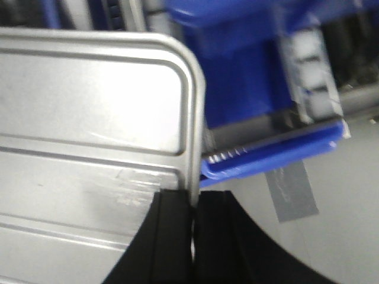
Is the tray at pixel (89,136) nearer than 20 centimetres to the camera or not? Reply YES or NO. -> YES.
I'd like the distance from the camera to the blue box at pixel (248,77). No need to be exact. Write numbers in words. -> Seventy-two centimetres.
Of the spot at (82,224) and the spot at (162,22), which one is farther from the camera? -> The spot at (162,22).
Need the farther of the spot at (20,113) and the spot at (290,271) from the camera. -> The spot at (20,113).
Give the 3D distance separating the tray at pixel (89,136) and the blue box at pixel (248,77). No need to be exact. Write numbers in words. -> Sixty-four centimetres.
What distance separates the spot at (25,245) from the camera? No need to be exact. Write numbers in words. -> Fifteen centimetres.
